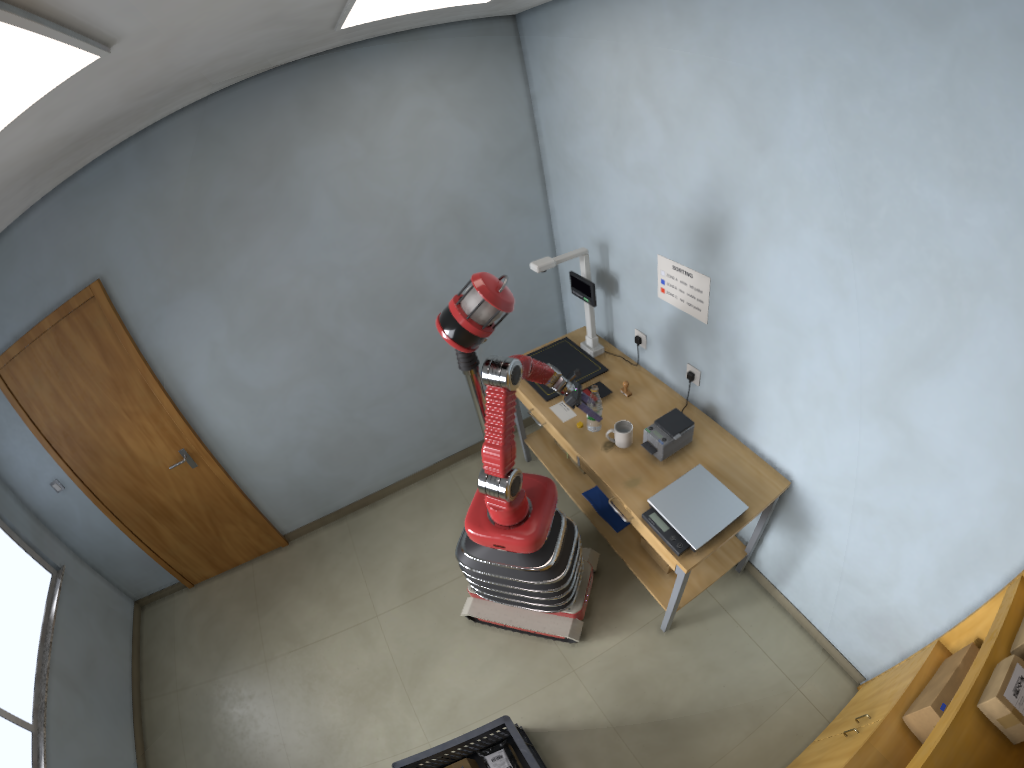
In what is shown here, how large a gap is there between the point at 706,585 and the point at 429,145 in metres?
2.484

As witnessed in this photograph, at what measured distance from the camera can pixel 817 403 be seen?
1.273 metres

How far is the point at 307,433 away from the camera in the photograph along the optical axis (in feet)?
7.792

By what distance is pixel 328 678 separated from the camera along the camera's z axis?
190.7 centimetres

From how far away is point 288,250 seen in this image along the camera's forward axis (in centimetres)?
184.1

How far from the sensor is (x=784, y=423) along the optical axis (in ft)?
4.789

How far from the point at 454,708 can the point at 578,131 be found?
2.804 metres

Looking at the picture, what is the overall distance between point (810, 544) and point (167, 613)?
13.117 feet

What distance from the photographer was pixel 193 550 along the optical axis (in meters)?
2.310

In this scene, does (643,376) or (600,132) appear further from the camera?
(643,376)

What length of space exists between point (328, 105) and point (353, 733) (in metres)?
3.006

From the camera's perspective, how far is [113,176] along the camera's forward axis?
1.225 m

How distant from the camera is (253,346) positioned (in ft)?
6.488

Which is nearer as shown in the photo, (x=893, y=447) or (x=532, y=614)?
(x=893, y=447)

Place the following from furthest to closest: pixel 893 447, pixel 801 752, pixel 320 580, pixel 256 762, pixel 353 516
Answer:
pixel 353 516, pixel 320 580, pixel 256 762, pixel 801 752, pixel 893 447

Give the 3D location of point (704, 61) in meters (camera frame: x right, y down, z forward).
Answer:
(0.605, -1.014, 1.043)

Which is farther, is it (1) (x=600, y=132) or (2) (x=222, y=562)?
(2) (x=222, y=562)

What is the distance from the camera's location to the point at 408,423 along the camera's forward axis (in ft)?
8.808

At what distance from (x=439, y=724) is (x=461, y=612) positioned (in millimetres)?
639

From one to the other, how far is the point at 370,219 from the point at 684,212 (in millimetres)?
1416

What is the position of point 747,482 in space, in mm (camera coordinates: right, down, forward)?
(937, 392, 1565)

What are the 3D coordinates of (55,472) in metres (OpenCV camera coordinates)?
(-2.713, 0.526, 1.589)

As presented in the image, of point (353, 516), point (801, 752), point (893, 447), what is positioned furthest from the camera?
point (353, 516)
